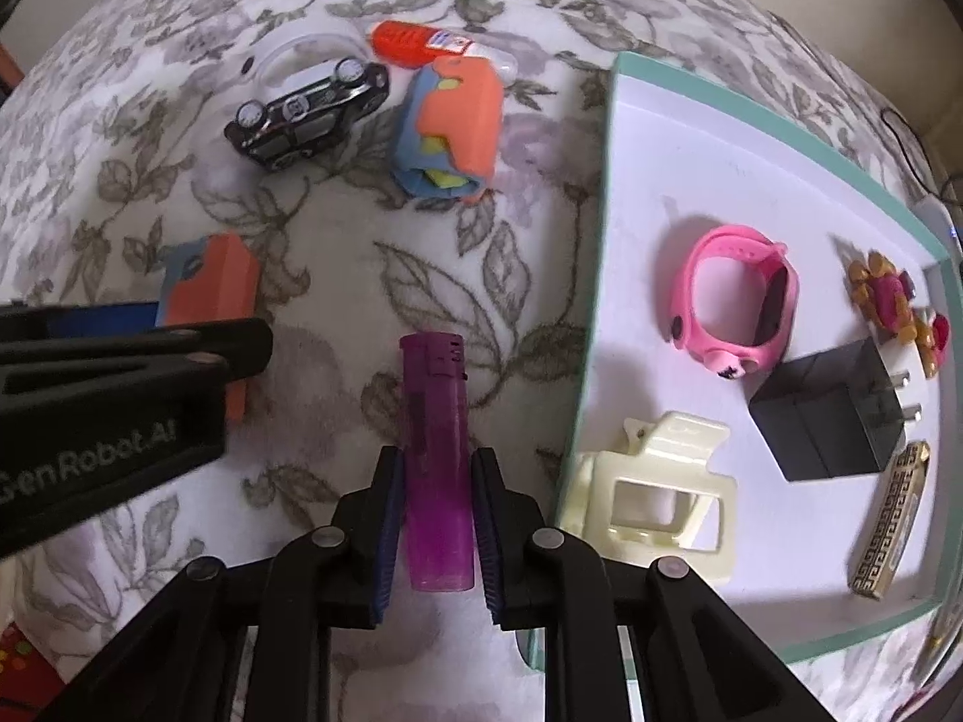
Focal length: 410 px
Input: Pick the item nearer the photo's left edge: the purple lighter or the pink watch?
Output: the purple lighter
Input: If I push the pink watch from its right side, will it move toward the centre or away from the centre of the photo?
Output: toward the centre
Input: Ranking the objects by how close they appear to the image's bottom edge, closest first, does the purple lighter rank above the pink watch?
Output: yes
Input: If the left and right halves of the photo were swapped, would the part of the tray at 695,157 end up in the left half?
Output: yes
